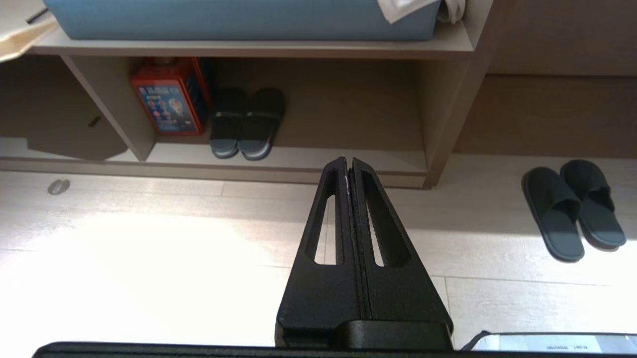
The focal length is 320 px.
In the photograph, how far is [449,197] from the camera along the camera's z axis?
892 mm

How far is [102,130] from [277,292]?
737mm

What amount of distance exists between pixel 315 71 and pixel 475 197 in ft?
2.12

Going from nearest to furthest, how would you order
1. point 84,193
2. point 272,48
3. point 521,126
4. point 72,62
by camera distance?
point 272,48 → point 72,62 → point 84,193 → point 521,126

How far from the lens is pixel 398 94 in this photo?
1028 millimetres

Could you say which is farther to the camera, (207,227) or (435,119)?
(207,227)

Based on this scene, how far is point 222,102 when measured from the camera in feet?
3.24

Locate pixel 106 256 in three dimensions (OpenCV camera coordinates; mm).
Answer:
(-548, 195, 826)

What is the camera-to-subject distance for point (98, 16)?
0.60 meters

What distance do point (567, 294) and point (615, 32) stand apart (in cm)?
86.3

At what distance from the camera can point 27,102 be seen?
106.8cm

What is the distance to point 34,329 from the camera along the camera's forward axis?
0.73 meters

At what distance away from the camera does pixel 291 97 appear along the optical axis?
1.04m

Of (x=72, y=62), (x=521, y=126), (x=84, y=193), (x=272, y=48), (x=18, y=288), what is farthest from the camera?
(x=521, y=126)

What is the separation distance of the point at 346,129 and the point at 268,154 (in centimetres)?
23.7

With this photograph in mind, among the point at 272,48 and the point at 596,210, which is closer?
the point at 272,48

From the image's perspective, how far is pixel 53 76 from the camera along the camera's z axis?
1135mm

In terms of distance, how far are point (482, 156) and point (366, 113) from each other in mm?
370

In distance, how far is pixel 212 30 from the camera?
1.983 ft

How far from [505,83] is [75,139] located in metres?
1.42

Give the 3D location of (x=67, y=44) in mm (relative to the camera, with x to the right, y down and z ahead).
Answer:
(-495, -265, 631)

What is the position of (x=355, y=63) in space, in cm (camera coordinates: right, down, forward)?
(12.3, -40.5, 112.5)

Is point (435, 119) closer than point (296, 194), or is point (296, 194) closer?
point (435, 119)
